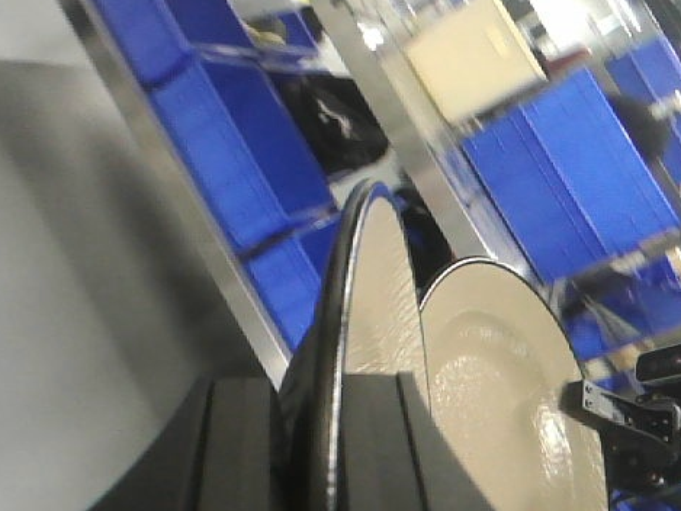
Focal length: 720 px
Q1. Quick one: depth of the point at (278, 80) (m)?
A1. Depth: 1.824 m.

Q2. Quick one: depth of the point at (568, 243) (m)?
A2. Depth: 1.626 m.

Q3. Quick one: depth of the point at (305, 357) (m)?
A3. Depth: 0.120 m.

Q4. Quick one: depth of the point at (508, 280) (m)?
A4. Depth: 0.422 m.

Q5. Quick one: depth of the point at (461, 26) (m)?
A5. Depth: 1.611 m.

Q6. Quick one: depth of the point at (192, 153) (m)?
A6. Depth: 1.501 m.

